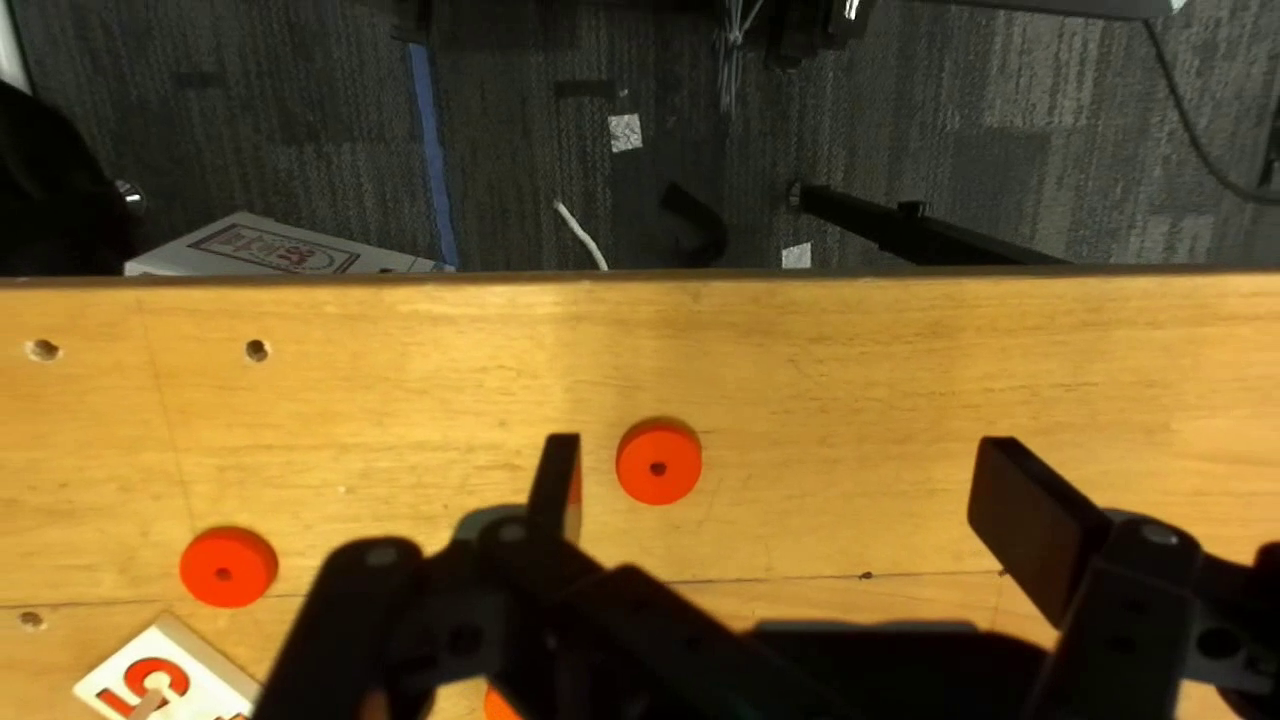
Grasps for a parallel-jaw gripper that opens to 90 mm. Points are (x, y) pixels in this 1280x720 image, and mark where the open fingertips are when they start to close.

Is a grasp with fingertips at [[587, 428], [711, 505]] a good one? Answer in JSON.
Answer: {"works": true}

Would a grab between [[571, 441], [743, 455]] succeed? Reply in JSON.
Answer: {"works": true}

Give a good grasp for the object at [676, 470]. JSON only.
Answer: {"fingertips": [[592, 470], [724, 447]]}

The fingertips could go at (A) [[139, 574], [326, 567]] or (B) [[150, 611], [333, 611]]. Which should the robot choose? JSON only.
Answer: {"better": "A", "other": "slips"}

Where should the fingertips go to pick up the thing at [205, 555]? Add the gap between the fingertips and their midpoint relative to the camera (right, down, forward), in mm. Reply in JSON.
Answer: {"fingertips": [[170, 528], [292, 597]], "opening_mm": 58, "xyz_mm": [-179, 87, 320]}

